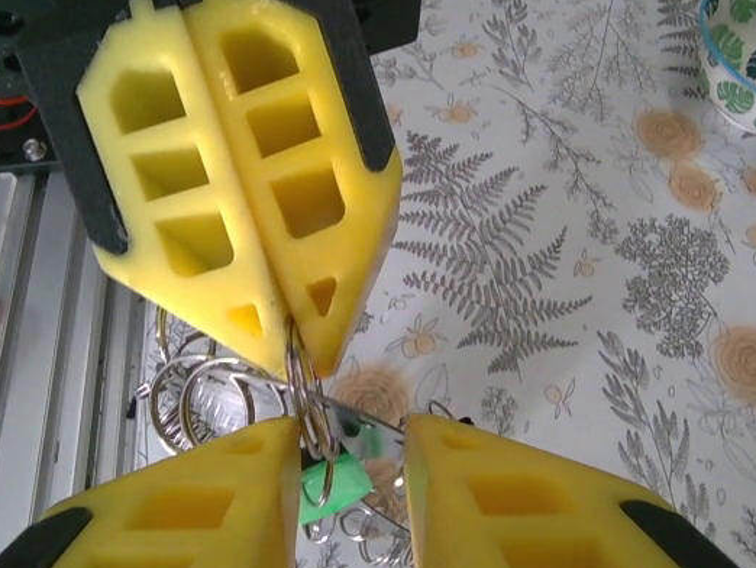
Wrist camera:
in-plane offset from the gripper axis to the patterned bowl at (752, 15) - right by 262mm / up by 44mm
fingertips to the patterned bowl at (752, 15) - 409mm
